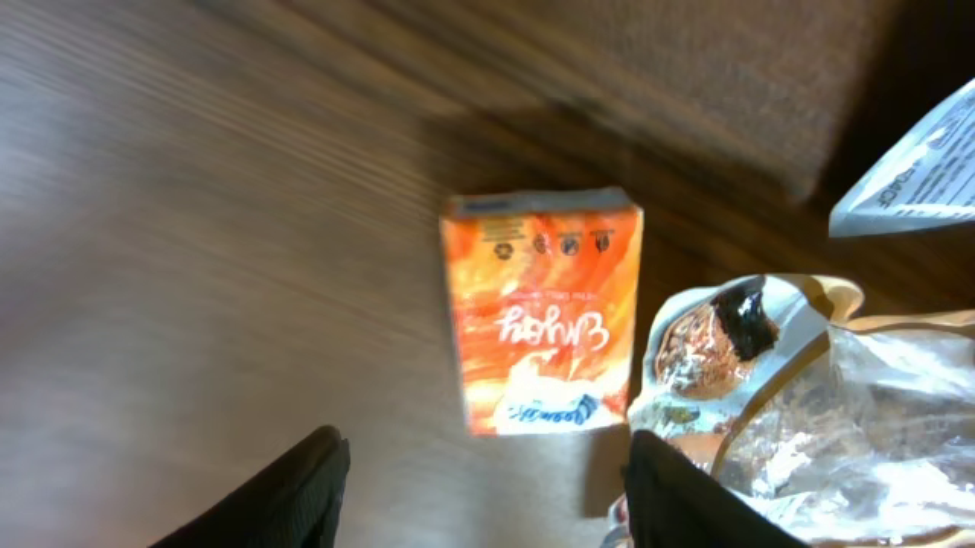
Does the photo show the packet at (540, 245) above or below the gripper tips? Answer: above
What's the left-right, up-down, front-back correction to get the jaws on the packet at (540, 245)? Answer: right 1.4 centimetres / up 2.5 centimetres / forward 4.6 centimetres
